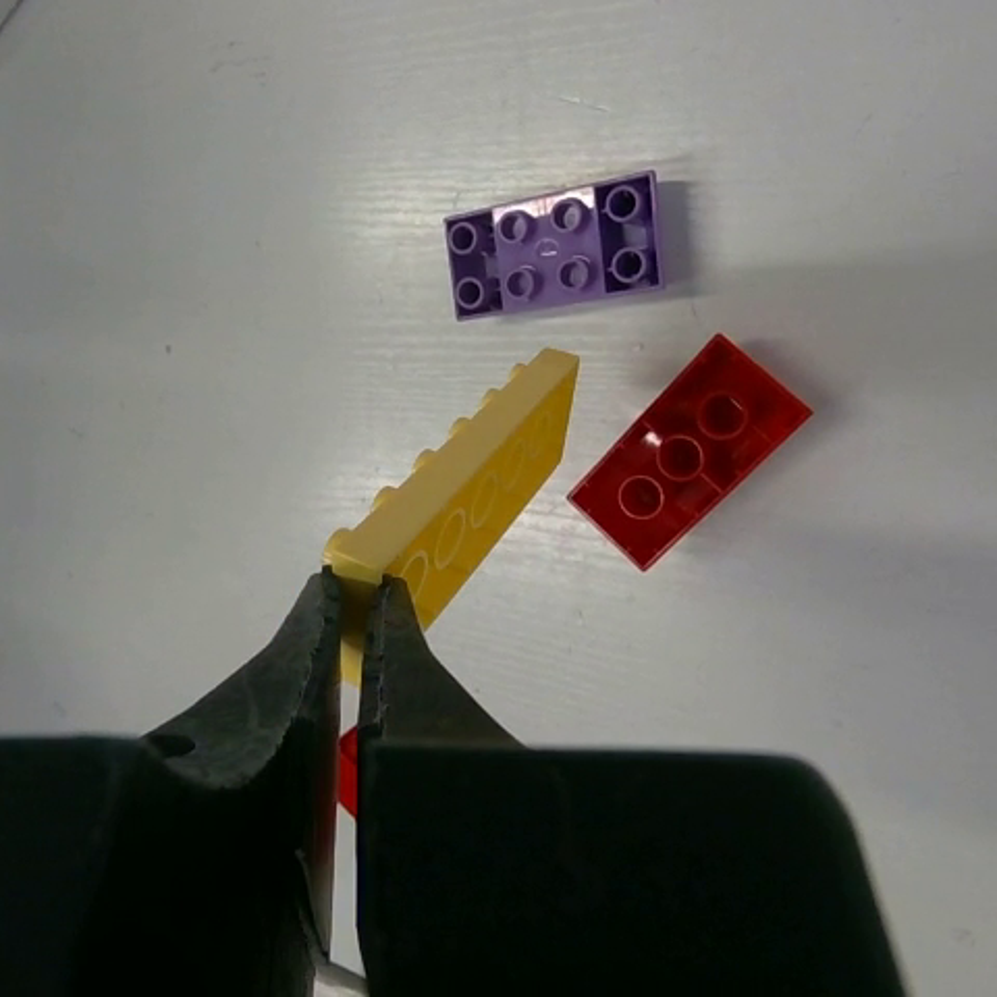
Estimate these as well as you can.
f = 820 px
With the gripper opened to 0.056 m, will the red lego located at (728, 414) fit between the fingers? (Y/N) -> Y
